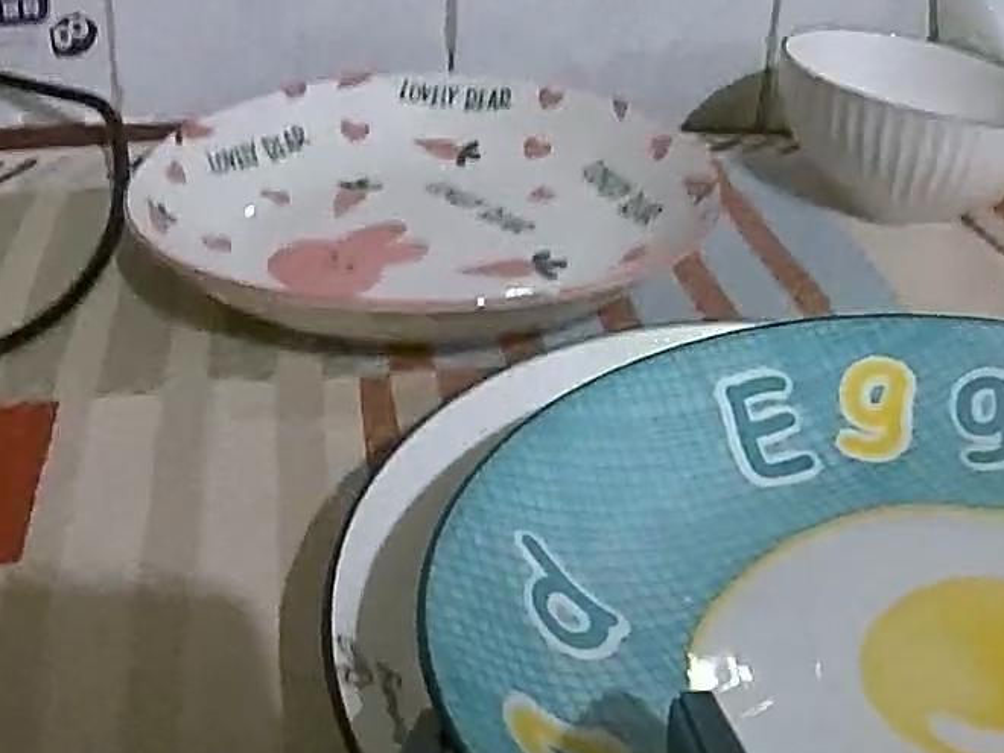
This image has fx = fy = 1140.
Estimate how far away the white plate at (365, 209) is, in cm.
37.3
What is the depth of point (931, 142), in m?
0.387
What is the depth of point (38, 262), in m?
0.366
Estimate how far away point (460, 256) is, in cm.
37.2
